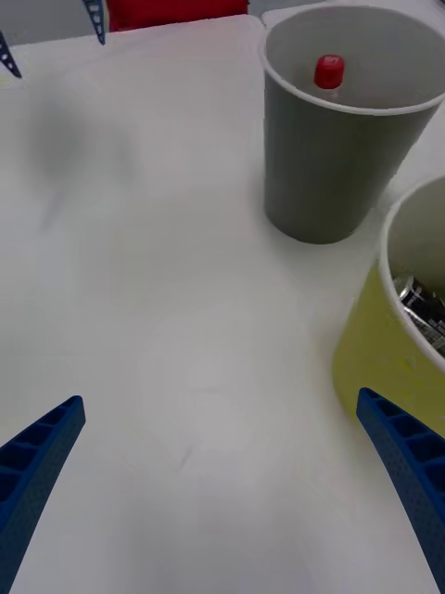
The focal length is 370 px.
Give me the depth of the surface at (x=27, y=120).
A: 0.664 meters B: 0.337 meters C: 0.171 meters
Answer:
A
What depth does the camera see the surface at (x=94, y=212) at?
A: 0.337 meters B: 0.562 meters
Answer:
B
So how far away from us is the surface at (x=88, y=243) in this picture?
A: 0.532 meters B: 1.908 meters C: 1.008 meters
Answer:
A
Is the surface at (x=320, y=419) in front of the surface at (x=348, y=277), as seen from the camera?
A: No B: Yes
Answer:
B
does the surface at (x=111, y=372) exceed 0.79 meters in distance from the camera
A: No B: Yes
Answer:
A
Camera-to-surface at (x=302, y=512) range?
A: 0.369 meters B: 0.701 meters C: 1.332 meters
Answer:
A
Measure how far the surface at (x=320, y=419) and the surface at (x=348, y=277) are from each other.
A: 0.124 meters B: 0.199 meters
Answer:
B
